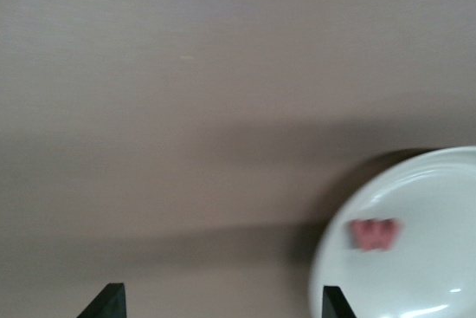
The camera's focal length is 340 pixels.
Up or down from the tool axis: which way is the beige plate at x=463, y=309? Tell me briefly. Move down.
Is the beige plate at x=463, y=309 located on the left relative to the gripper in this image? Nope.
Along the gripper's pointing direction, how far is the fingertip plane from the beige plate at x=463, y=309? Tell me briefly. Around 104 mm forward.
